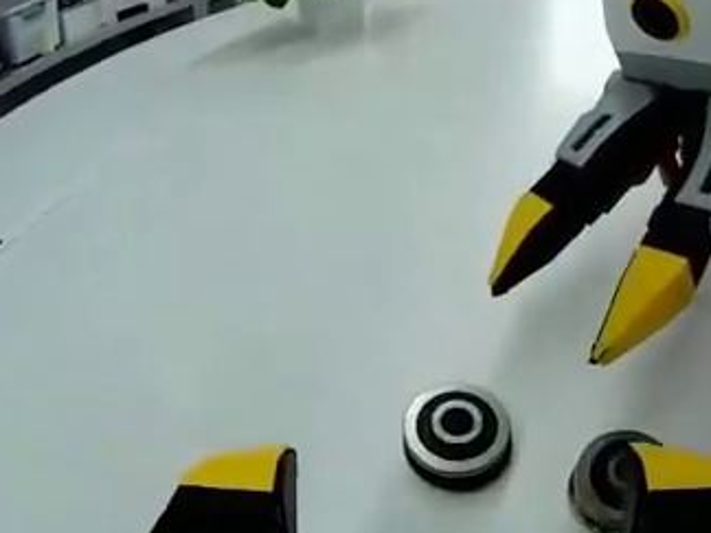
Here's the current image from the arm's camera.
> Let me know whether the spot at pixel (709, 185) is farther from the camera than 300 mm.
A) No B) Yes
A)
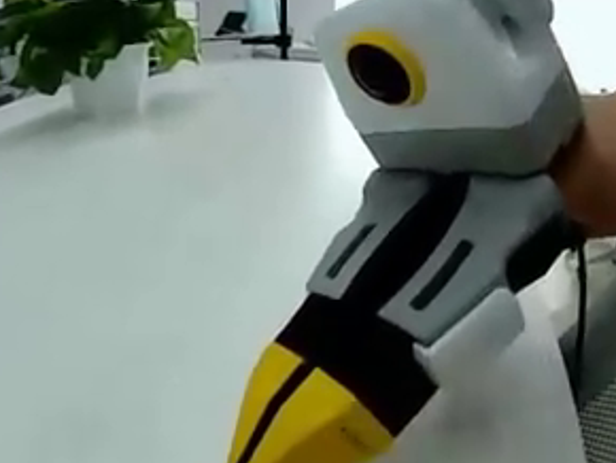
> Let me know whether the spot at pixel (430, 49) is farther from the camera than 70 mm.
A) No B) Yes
B)
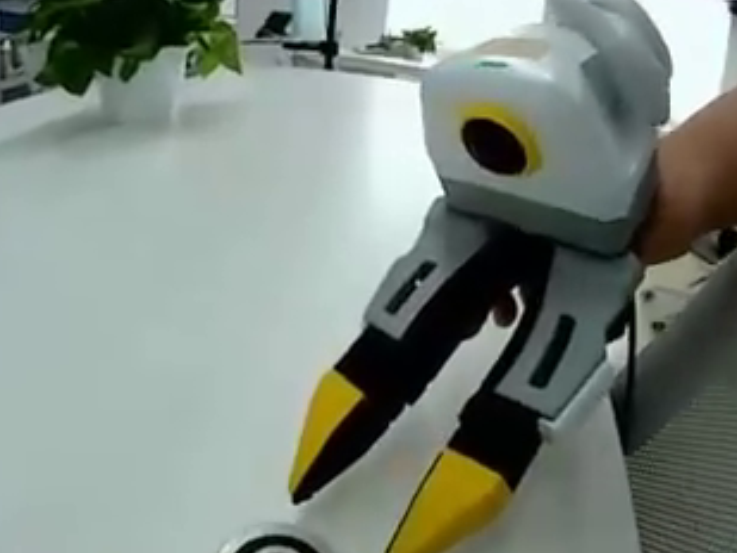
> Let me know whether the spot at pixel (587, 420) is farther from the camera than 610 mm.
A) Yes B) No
B)
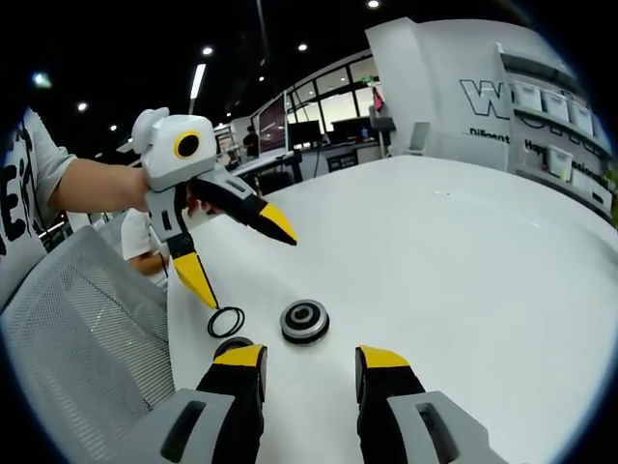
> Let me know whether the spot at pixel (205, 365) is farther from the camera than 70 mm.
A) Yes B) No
A)
